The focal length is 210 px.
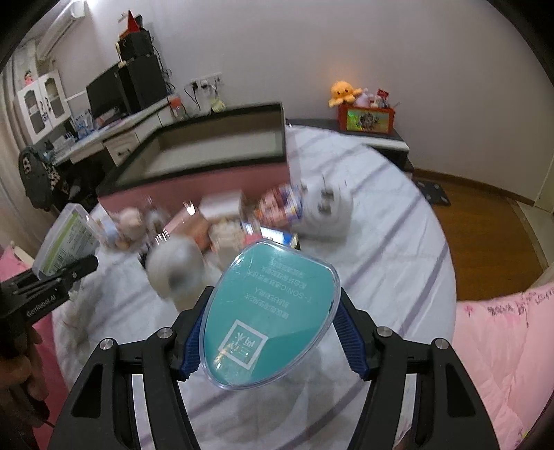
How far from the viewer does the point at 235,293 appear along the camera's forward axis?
8.6cm

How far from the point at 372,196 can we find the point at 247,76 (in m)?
1.319

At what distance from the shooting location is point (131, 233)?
21.6cm

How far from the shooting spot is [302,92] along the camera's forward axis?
1117 millimetres

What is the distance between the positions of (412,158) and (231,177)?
63.77 inches

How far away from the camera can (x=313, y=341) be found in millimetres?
73

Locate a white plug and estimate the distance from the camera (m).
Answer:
[327, 211], 0.164 m

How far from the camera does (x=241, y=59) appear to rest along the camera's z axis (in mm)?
978

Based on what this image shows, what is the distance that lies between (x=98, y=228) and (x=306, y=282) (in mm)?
212

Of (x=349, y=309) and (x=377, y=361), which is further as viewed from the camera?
(x=349, y=309)

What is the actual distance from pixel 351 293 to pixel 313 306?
94mm

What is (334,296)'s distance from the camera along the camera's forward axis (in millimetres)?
81

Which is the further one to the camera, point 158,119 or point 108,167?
point 108,167

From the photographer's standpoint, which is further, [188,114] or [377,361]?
[188,114]

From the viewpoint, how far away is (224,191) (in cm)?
23.5

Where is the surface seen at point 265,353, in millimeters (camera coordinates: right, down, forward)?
(-3, 43, 71)

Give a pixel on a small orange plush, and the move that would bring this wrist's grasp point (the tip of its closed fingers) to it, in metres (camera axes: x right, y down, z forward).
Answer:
[343, 92], offset (0.386, -0.835, 0.802)

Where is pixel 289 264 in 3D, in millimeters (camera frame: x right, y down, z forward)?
(7, 12, 90)

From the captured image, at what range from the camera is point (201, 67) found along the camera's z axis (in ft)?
3.370

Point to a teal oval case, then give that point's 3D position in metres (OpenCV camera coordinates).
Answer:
(270, 317), at (-0.001, 0.031, 0.078)
